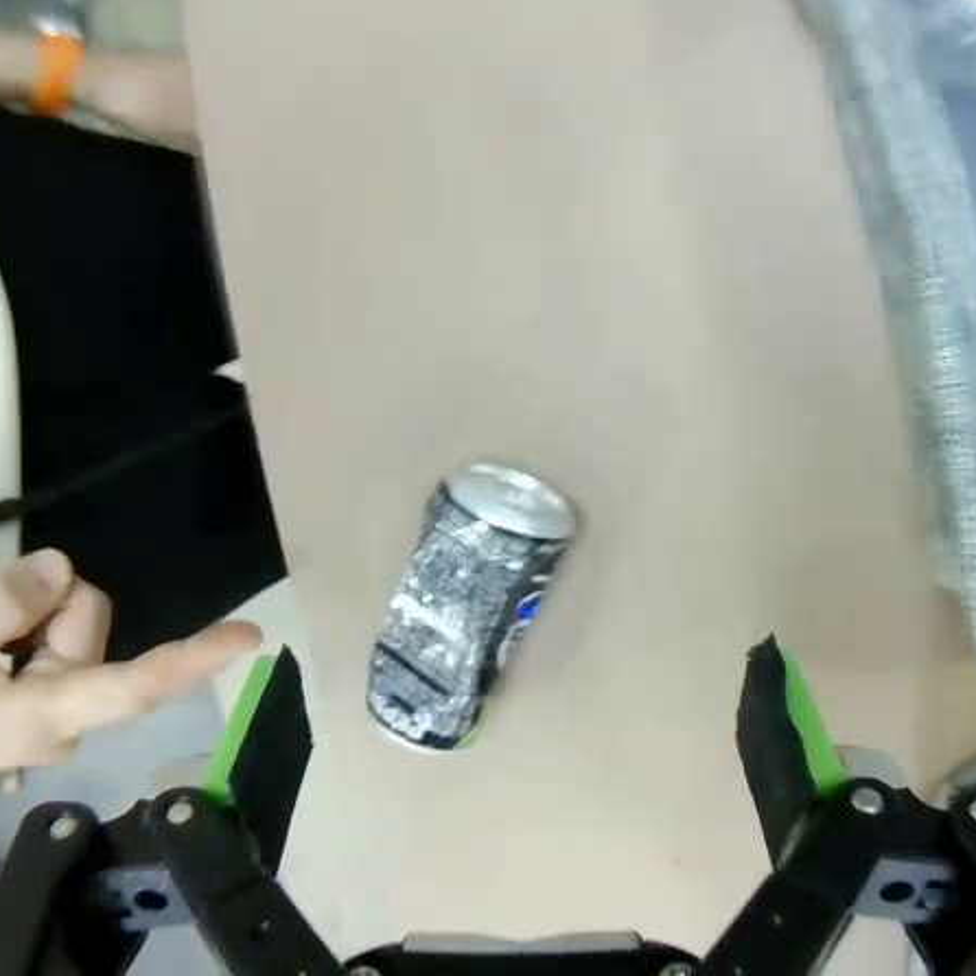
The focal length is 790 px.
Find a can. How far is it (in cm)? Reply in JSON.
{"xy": [497, 528], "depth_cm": 27.0}
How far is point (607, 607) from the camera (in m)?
0.31
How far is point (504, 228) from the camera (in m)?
0.30
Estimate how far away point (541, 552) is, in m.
0.28
